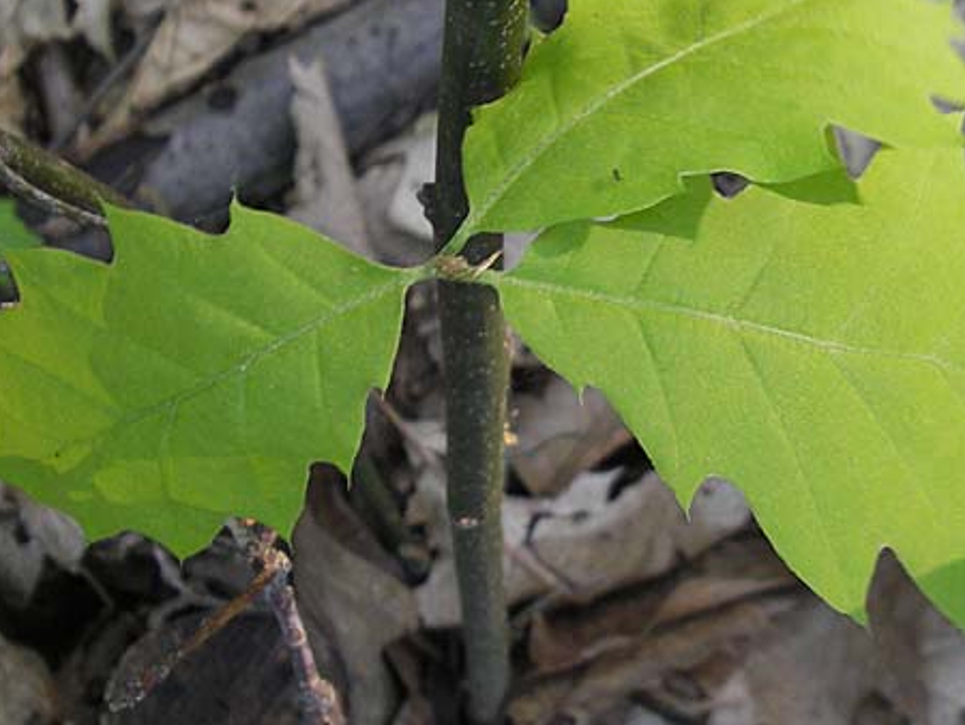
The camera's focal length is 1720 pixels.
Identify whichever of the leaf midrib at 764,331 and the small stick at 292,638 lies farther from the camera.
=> small stick
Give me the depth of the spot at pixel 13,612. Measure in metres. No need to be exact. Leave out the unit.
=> 0.47
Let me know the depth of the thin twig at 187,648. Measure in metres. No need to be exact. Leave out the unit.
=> 0.37
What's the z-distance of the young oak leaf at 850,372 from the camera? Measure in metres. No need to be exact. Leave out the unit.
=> 0.32
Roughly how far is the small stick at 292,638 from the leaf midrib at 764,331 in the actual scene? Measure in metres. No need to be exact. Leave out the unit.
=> 0.13
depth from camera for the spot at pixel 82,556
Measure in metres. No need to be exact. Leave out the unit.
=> 0.47
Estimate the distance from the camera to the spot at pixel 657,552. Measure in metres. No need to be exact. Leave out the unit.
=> 0.51
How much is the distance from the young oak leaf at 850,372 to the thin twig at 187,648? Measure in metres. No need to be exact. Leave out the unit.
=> 0.16
